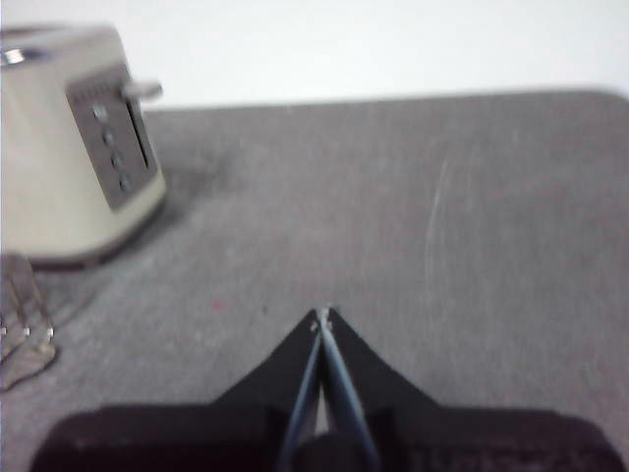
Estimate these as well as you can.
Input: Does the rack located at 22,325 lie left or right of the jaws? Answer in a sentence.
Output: In this image, the rack located at 22,325 sits on the gripper's left.
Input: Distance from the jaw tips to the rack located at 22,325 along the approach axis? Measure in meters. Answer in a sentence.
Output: Along the gripper's pointing direction, the rack located at 22,325 lies ahead of the fingertips by 0.176 m.
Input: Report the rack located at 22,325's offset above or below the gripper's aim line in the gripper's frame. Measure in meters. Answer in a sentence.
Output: The TCP, moving up or down in the gripper's frame to center on the rack located at 22,325, needs to go 0.108 m down.
